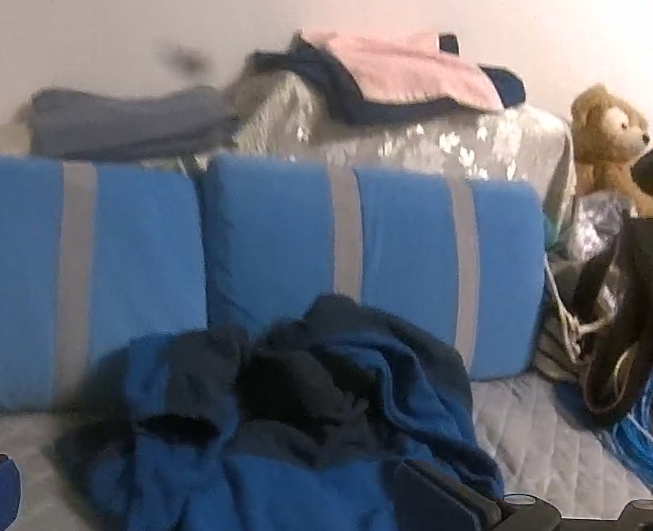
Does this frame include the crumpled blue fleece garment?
Yes.
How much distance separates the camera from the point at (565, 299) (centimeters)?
100.1 centimeters.
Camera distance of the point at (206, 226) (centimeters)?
79.3 centimeters.
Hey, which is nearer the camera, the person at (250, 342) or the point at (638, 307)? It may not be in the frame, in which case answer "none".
none
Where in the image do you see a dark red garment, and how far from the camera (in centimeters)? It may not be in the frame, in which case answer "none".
none
